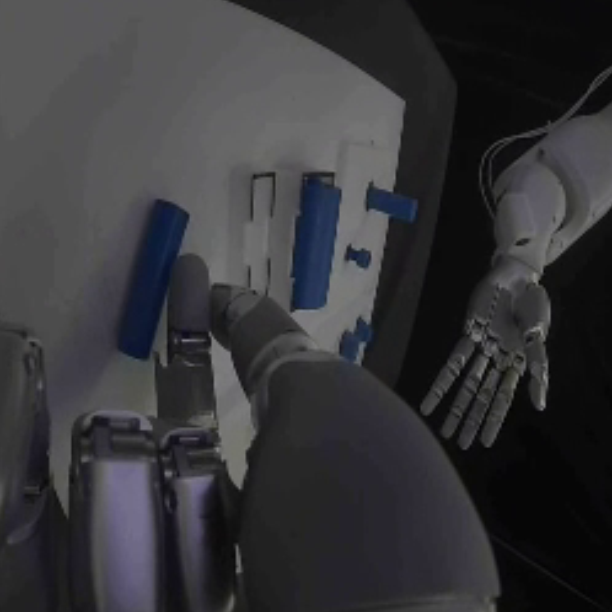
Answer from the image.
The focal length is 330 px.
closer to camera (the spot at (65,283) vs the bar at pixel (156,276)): The spot at (65,283)
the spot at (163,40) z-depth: 4.3 inches
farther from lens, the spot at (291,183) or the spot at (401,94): The spot at (401,94)
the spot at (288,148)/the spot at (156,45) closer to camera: The spot at (156,45)
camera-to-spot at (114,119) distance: 3.9 inches
